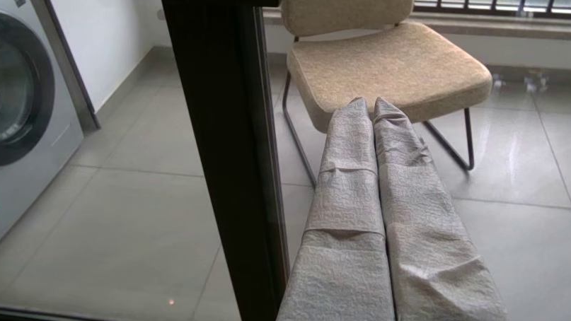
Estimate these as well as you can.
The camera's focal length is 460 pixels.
Question: which one is more distant point (95, 120) or point (256, 136)
Answer: point (95, 120)

Question: Which is nearest the camera out of point (514, 18) and point (131, 288)?
Answer: point (131, 288)

Question: Give the depth of point (480, 73) relative to the camera. (in m)
Answer: 1.44

Question: Depth estimate for point (327, 105), please. (in m)
Answer: 1.34

Question: Along the viewing direction, how far away is point (112, 49), in m?
Answer: 2.07

